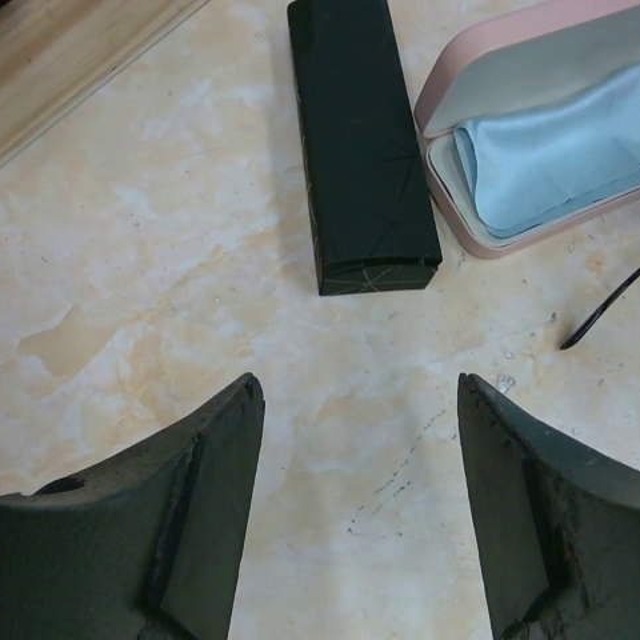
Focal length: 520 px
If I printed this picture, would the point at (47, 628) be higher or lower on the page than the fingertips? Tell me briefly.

In the picture, the point at (47, 628) appears lower than the fingertips.

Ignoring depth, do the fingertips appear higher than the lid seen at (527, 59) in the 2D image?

No.

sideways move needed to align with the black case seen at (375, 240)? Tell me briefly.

That's 0.006 m to the right.

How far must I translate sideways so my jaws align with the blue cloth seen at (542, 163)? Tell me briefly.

0.097 m to the right or so.

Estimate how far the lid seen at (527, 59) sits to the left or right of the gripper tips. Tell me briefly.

Probably 0.071 m to the right.

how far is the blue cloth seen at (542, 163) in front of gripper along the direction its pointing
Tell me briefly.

The blue cloth seen at (542, 163) is 0.166 m ahead.

